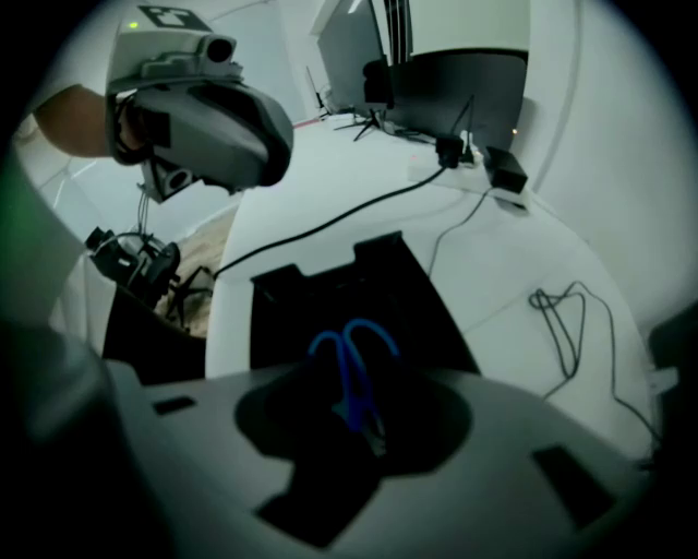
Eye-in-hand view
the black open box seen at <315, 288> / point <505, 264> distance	21.2cm
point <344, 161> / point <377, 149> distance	11.3cm
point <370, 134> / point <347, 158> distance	26.3cm
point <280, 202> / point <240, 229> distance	9.1cm
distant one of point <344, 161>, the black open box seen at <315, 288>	point <344, 161>
